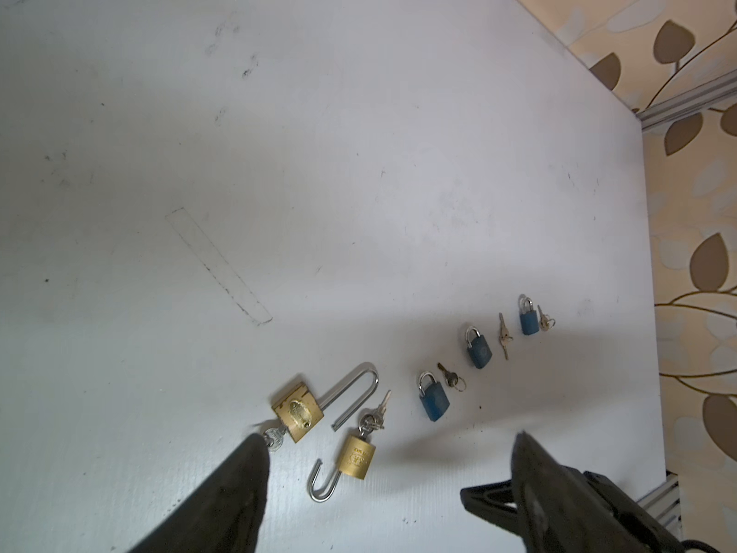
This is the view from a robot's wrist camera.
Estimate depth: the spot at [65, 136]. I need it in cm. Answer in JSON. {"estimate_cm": 18.9}
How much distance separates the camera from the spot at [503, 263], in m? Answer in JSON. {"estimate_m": 0.366}
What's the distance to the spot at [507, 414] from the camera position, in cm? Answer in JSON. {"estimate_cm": 34.5}
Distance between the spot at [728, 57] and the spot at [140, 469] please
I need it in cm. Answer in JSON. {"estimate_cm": 99.2}
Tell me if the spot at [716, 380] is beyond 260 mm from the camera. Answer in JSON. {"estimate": true}
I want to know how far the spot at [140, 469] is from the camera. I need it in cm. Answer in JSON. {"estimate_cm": 19.0}
